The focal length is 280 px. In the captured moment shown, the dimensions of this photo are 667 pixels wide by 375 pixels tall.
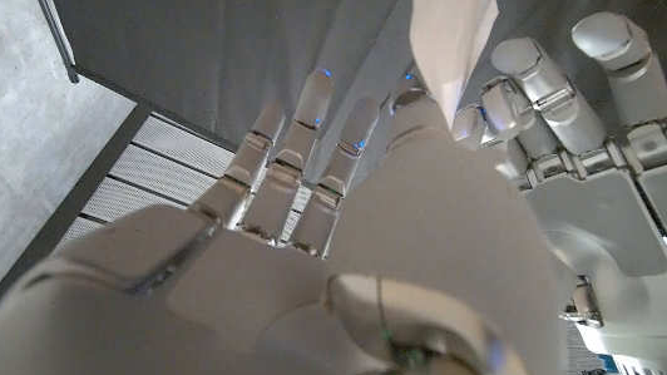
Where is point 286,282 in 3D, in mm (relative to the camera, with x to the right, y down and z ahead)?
(-11, 20, 62)

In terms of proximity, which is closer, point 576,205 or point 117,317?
point 117,317

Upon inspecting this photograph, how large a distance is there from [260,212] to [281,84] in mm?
585

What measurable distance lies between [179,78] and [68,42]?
0.29 m

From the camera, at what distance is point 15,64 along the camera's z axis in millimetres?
690

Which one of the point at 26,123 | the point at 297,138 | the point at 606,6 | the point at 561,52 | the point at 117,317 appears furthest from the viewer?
the point at 26,123

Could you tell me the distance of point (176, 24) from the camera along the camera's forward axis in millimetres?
579

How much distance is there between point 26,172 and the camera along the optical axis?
2.867ft

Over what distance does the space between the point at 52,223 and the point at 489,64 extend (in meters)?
1.58

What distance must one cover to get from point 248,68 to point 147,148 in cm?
108.1

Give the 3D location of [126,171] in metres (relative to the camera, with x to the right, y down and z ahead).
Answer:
(-1.004, -0.073, 1.300)

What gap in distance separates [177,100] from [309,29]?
441 mm

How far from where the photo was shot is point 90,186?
1202 mm

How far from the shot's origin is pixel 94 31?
0.63m

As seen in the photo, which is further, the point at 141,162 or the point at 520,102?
the point at 141,162

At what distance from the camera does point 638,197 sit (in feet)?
0.49

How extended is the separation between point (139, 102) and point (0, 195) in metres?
0.52

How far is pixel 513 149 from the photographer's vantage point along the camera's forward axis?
0.576ft

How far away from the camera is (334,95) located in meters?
0.64

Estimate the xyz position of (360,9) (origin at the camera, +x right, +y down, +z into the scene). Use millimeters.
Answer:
(47, -292, 494)

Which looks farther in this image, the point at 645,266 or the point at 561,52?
the point at 561,52

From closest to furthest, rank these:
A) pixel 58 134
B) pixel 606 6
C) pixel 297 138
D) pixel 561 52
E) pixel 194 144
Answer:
pixel 297 138, pixel 606 6, pixel 561 52, pixel 58 134, pixel 194 144

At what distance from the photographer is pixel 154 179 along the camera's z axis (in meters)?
1.34
